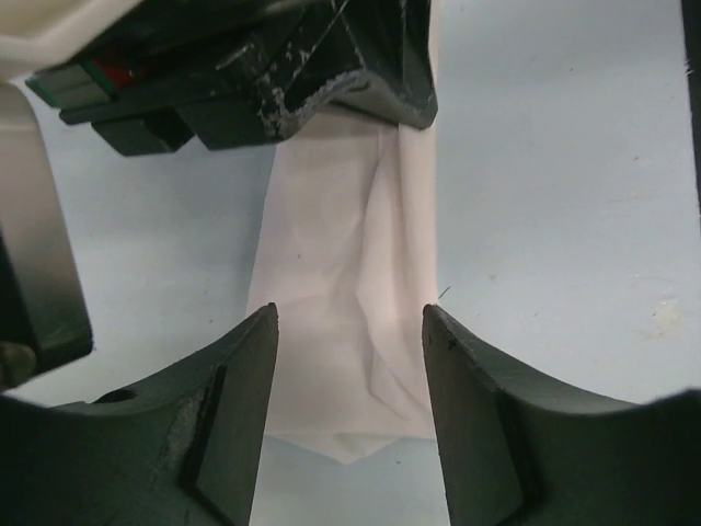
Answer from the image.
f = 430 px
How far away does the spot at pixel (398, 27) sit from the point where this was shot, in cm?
12.7 centimetres
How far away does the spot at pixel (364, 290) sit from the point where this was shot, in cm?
19.1 centimetres
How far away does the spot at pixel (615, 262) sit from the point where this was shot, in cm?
18.0 centimetres
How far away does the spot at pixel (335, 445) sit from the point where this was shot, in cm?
19.7 centimetres
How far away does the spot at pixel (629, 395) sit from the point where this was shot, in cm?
18.0 centimetres
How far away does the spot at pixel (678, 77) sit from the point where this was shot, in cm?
17.6 centimetres
